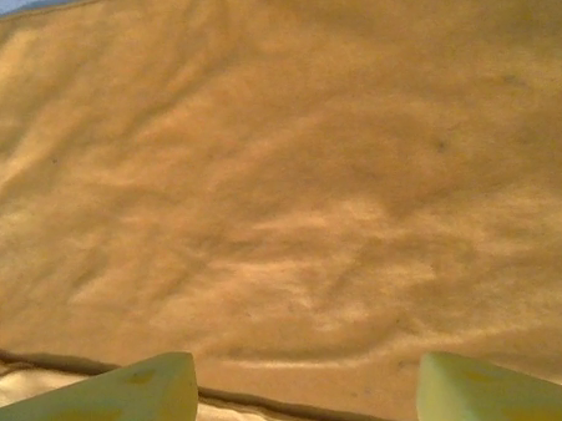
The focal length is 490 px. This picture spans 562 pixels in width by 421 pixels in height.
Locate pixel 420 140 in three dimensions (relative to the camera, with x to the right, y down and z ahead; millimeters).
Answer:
(49, -25, 168)

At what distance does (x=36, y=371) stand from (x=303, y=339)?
19.7 cm

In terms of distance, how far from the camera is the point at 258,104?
191 mm

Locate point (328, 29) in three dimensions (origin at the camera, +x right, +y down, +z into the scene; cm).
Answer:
(1.7, -6.4, 17.0)

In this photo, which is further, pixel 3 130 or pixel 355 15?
pixel 3 130

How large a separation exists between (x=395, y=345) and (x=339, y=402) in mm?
43

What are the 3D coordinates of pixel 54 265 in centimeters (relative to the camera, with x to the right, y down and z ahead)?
(-12.8, 3.1, 28.0)

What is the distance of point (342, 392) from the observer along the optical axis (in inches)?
8.56

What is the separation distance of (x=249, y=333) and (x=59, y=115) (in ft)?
0.465

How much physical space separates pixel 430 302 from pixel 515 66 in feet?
0.294

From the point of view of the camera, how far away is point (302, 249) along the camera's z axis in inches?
8.01

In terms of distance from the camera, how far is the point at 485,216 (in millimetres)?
166

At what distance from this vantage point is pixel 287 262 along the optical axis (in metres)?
0.209

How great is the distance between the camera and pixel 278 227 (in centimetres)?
20.4

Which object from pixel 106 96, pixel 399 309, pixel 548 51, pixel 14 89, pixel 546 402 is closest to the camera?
pixel 546 402

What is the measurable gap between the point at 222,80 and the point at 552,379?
16.8 cm

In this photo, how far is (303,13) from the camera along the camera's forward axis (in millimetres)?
171

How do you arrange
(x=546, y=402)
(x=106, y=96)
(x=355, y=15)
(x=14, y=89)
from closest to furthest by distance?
(x=546, y=402)
(x=355, y=15)
(x=106, y=96)
(x=14, y=89)

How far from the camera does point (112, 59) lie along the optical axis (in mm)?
218

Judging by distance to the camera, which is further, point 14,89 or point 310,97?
point 14,89

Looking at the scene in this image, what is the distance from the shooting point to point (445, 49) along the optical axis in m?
0.156

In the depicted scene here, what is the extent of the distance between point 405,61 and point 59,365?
0.271m

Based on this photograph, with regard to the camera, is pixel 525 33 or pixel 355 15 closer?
pixel 525 33
